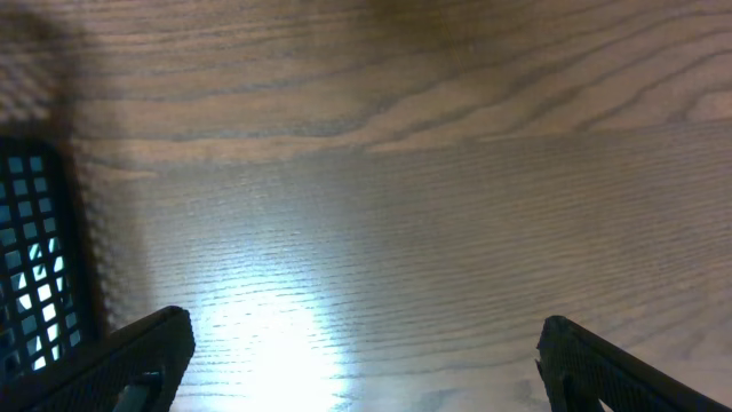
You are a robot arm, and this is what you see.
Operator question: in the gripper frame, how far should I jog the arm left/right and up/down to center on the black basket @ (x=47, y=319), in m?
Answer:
To line the gripper up with the black basket @ (x=47, y=319) in its own frame, it should move 0.186 metres to the left and 0.080 metres down.
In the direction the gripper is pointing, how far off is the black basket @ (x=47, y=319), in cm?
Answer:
The along-axis distance from the fingertips to the black basket @ (x=47, y=319) works out to 9.5 centimetres.
